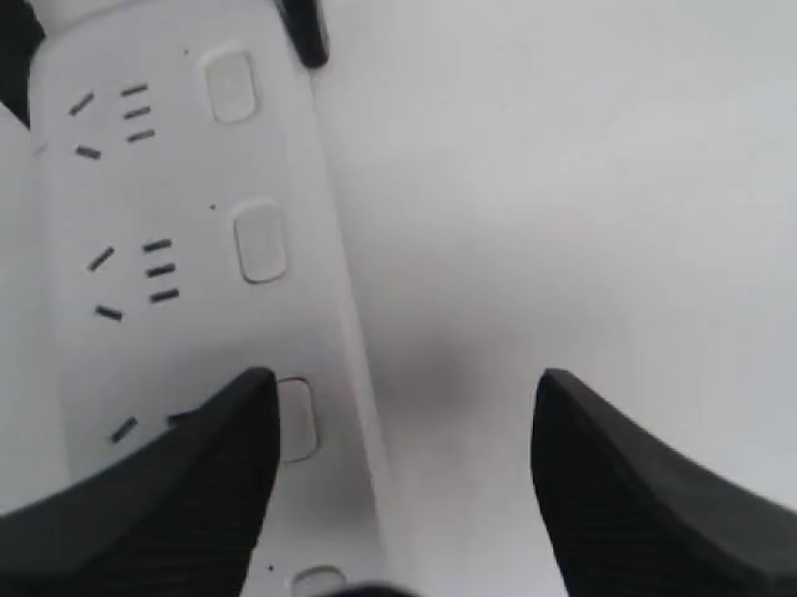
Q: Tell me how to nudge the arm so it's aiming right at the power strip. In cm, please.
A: Roughly 4.9 centimetres to the left and 2.4 centimetres up.
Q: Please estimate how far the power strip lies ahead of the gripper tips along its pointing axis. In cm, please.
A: About 4.0 centimetres along the axis.
